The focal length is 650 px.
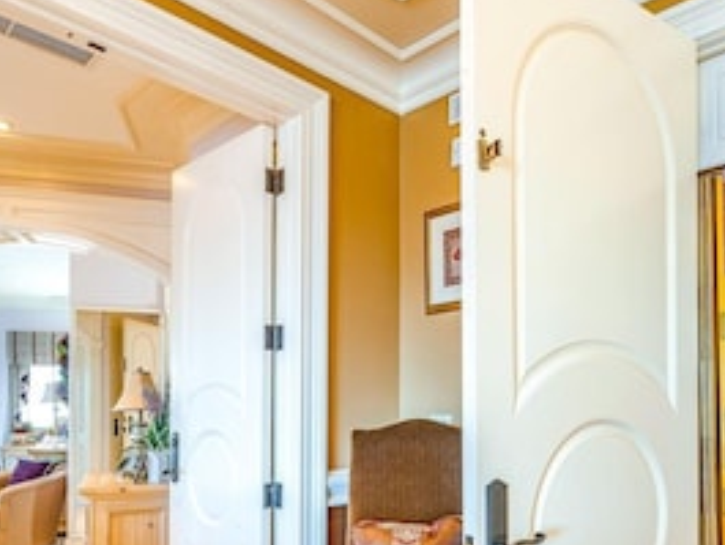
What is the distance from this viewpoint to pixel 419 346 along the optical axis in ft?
9.00

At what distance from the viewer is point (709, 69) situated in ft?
6.82

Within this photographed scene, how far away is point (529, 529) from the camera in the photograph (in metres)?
1.35

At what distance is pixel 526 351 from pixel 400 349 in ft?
4.61

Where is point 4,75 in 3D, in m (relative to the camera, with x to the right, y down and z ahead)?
(-1.60, -0.83, 3.31)

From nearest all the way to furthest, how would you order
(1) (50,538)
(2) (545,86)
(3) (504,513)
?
(3) (504,513) → (2) (545,86) → (1) (50,538)

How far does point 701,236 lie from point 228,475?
1987 millimetres

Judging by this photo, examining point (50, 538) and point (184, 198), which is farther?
point (50, 538)

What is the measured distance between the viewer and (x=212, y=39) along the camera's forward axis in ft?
7.89

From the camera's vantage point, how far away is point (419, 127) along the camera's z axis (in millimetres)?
2961

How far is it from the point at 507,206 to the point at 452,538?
120cm

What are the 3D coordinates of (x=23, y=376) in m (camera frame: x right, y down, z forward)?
(-4.96, 1.67, 9.93)

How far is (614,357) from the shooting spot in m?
1.62

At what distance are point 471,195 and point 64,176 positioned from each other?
359 centimetres

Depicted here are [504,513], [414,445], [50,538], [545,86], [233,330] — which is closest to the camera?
[504,513]

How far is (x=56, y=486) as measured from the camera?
5667 mm

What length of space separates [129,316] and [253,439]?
483 centimetres

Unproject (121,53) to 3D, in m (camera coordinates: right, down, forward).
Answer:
(-0.74, -0.64, 2.28)

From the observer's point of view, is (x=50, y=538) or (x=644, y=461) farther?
(x=50, y=538)

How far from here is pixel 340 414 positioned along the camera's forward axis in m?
2.58

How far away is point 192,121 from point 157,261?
1349mm

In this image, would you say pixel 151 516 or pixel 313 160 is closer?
pixel 313 160

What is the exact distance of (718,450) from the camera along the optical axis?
1.88 meters
